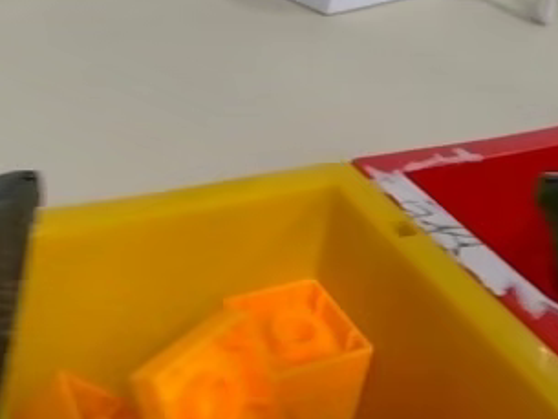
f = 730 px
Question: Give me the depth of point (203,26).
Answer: around 48.4cm

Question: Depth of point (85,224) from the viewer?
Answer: around 17.4cm

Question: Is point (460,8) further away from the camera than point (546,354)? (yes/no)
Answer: yes

